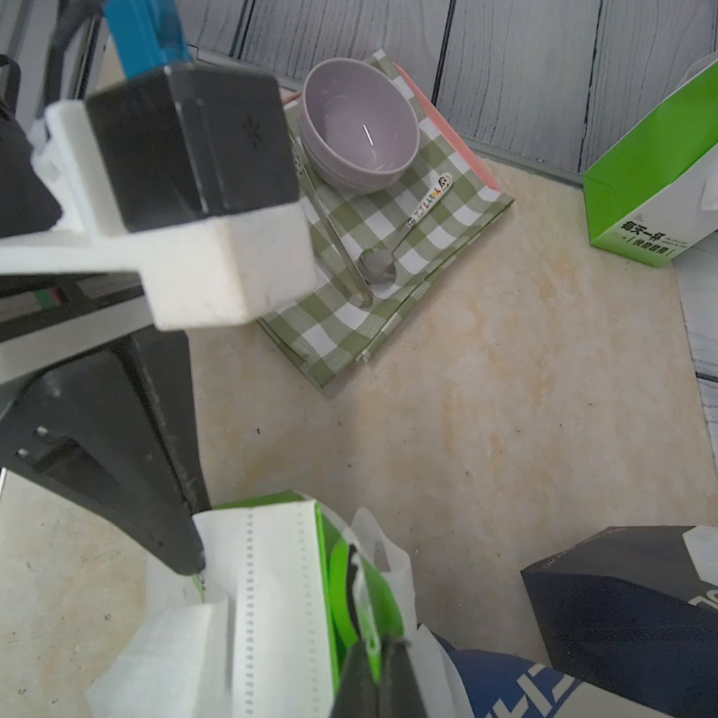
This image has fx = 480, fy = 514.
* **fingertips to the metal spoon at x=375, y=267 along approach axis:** 36.7 cm
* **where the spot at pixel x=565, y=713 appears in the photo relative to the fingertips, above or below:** below
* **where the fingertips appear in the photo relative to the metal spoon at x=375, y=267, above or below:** below
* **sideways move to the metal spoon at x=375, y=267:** left by 0.8 cm
